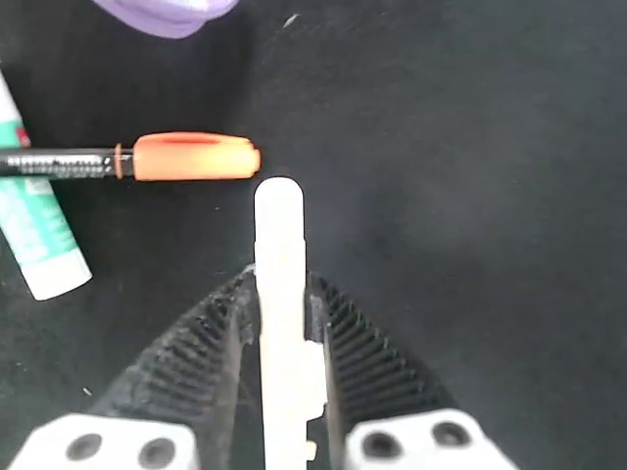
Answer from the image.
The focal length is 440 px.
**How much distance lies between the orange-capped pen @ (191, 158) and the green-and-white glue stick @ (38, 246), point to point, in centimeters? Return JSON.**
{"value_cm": 6.3}

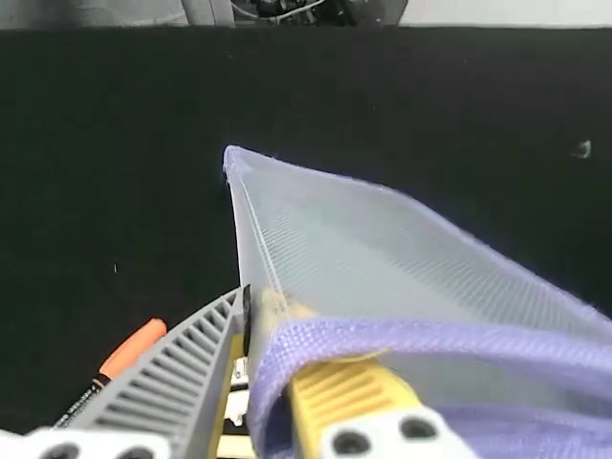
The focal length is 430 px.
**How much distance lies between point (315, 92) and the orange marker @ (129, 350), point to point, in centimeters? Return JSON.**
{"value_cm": 26.7}

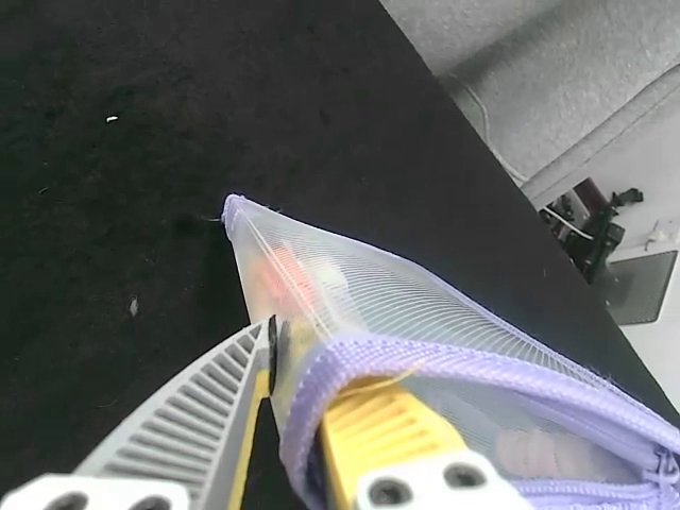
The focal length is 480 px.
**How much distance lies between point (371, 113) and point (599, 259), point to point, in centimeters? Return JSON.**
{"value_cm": 166.9}

